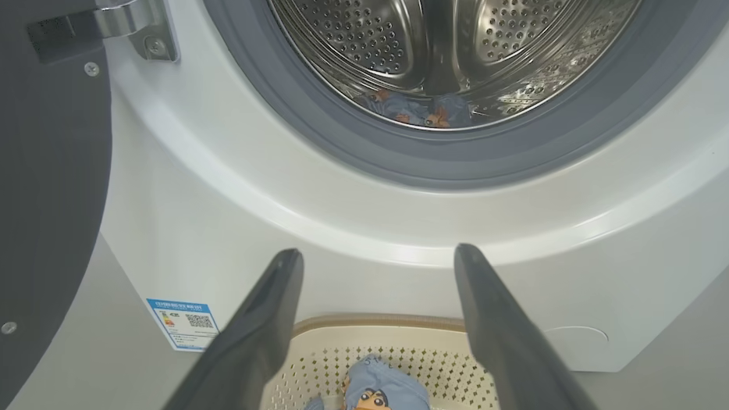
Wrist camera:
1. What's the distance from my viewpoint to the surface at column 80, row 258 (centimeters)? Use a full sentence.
Looking through the camera, the surface at column 80, row 258 is about 23.5 cm away.
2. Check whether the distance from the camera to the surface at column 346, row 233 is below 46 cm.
Yes
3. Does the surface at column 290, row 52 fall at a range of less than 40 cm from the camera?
Yes
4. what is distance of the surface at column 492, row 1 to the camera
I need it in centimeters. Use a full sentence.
Judging by eye, the surface at column 492, row 1 is 46.9 cm from the camera.
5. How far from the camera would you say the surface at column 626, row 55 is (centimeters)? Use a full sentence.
The distance from the camera to the surface at column 626, row 55 is 25.3 cm.
